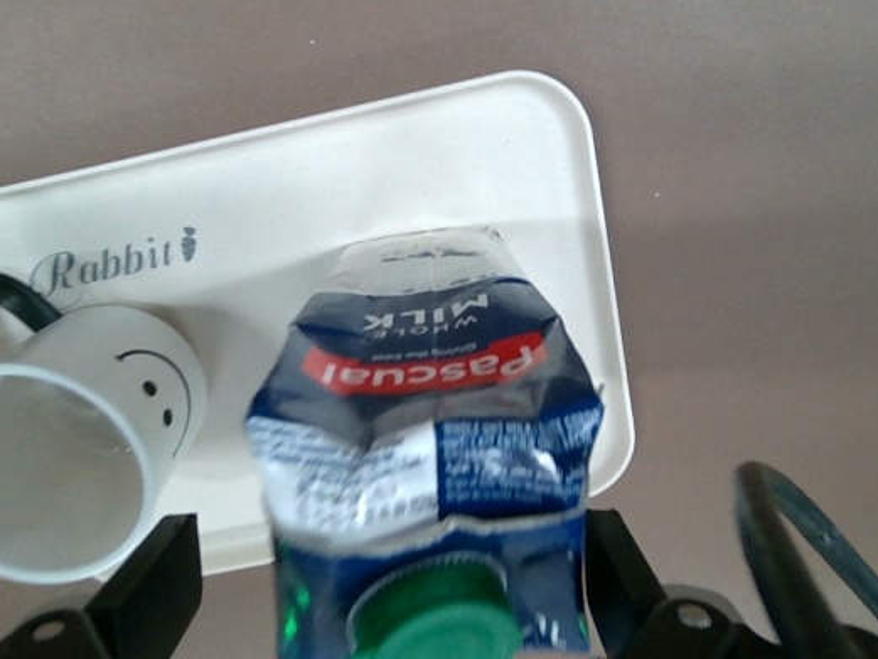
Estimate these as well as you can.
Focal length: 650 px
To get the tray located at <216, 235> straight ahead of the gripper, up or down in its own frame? It's up.
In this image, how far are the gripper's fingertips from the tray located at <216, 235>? Around 19.0 centimeters, I'd say.
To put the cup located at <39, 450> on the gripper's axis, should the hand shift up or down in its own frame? Move the gripper down.
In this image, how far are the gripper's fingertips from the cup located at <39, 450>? Around 22.2 centimeters, I'd say.
